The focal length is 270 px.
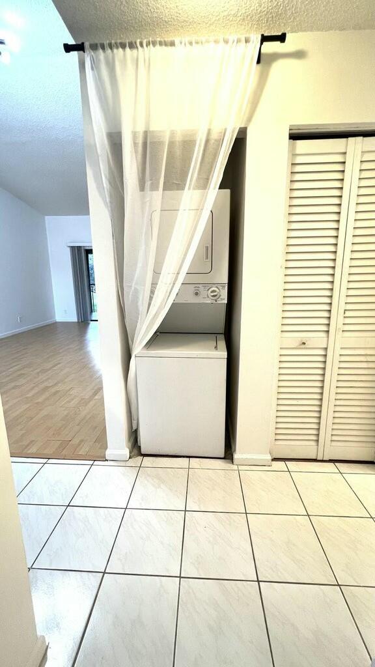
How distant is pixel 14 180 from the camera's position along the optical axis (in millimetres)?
5195

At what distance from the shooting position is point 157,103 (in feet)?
4.55

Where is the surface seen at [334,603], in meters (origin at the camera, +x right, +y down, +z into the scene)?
(0.56, 1.03, 1.04)

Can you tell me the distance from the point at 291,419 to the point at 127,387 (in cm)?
111

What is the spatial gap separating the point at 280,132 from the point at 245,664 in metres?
2.22

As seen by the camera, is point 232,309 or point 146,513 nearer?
point 146,513

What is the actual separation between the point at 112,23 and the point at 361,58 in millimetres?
1223

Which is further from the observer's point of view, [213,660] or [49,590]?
[49,590]

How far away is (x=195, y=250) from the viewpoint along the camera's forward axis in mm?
1557

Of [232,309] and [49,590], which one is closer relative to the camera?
[49,590]

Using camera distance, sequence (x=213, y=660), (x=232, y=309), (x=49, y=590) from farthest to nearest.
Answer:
(x=232, y=309)
(x=49, y=590)
(x=213, y=660)

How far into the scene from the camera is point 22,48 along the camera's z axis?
7.88 ft

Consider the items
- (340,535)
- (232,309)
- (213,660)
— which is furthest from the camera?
(232,309)

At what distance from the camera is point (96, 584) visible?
1.10 metres

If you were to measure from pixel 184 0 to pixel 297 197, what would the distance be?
1.00 meters

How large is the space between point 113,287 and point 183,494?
1.27m

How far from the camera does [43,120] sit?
3529mm

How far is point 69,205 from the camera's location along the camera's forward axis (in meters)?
6.28

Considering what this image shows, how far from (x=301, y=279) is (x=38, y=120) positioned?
4.06 metres

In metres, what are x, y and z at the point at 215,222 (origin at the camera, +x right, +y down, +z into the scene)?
(0.17, -0.66, 1.62)

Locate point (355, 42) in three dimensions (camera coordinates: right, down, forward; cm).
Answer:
(82, -143, 134)

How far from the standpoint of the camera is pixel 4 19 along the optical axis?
82.2 inches

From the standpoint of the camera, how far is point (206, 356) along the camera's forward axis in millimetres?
1726
